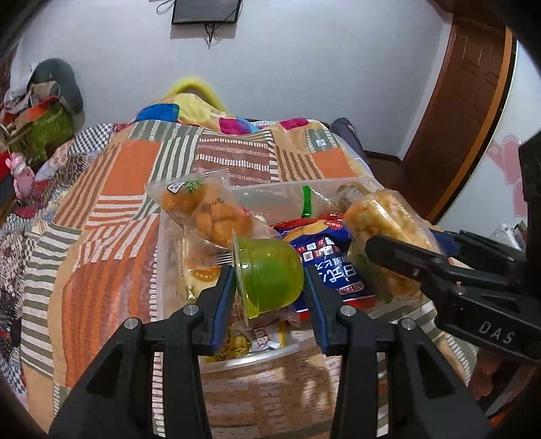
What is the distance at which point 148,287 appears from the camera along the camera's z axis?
18.4 cm

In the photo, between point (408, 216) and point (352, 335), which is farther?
point (408, 216)

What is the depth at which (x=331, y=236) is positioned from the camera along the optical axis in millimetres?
165

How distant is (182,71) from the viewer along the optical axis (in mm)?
985

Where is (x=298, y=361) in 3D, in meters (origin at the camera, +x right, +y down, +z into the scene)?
(0.024, 0.128, 0.152)

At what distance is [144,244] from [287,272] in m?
0.198

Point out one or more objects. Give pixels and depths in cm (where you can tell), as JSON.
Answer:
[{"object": "green jelly cup", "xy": [267, 274], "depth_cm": 10.1}, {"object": "blue snack bag", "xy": [333, 260], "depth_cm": 15.3}, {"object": "clear plastic box", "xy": [271, 187]}]

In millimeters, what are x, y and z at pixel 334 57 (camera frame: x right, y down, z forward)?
(449, -1147, 1099)

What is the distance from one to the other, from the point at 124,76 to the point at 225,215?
58.09 inches

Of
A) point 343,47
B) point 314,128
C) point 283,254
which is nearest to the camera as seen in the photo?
point 283,254

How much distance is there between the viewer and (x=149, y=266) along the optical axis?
19.9 centimetres

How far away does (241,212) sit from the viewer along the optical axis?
16.3 centimetres

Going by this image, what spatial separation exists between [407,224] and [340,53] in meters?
1.582

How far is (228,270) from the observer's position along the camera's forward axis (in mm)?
101

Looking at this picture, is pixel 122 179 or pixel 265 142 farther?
pixel 265 142

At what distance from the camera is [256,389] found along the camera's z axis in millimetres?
129

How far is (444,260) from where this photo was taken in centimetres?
7.6

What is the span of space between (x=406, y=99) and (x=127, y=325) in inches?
87.76
